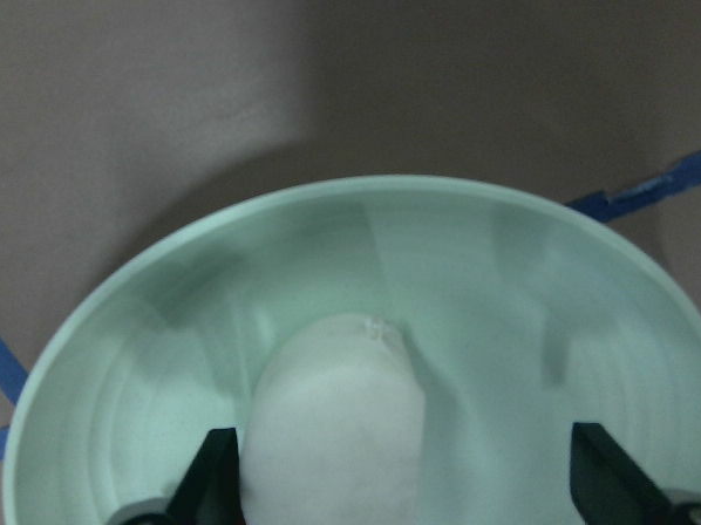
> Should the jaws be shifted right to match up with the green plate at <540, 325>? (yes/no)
Yes
